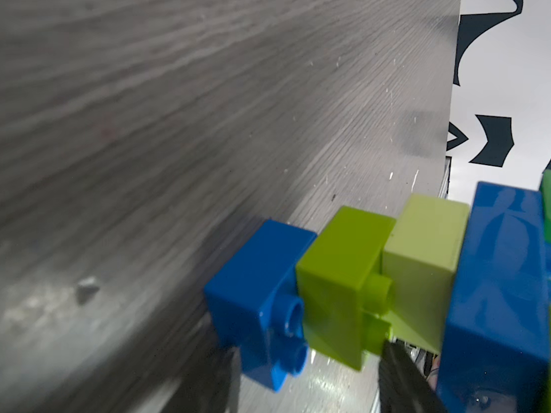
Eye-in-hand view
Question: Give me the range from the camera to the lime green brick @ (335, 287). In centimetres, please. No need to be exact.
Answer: 8 cm

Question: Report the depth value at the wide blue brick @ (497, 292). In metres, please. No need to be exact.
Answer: 0.07 m

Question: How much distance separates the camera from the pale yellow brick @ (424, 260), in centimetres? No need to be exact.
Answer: 8 cm

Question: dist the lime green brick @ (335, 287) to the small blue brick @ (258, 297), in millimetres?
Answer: 18 mm

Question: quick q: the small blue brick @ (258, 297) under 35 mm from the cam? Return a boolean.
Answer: False

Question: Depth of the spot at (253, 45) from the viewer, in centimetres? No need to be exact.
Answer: 8 cm

